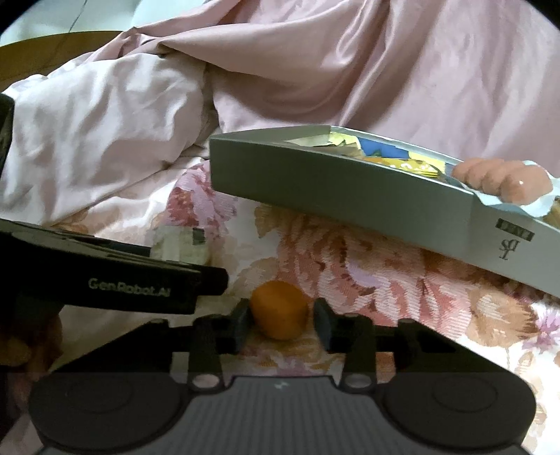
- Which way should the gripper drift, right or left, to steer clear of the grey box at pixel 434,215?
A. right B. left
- B. left
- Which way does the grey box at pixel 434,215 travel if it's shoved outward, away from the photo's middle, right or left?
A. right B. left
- A. right
